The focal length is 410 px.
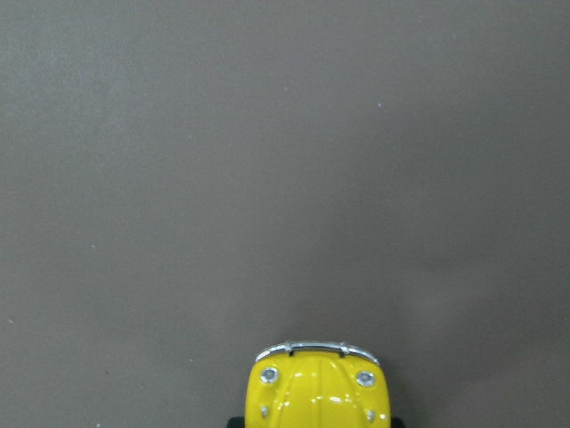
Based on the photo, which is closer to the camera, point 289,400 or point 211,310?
point 289,400

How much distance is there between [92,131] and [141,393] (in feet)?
0.36

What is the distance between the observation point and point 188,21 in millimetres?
174

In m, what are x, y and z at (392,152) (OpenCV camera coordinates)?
(0.043, -0.025, 0.165)

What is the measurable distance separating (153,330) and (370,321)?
0.287 ft

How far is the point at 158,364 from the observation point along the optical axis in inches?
6.61

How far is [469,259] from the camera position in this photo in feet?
0.53

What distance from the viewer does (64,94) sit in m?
0.18

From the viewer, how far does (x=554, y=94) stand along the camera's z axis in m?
0.16

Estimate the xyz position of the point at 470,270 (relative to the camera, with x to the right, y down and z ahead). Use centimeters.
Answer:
(7.2, 2.1, 16.0)

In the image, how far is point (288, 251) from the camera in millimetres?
166

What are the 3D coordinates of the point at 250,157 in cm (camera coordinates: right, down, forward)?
(-1.4, -2.4, 16.9)

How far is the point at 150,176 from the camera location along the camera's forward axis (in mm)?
172

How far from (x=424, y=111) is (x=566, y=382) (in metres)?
0.12

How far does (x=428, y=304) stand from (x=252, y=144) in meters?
0.10

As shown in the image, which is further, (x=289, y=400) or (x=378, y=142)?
(x=378, y=142)

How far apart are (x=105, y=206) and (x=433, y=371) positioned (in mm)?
148

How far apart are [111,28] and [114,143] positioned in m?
0.05

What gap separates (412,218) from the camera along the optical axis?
16.3 cm

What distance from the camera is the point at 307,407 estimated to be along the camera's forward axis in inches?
5.01
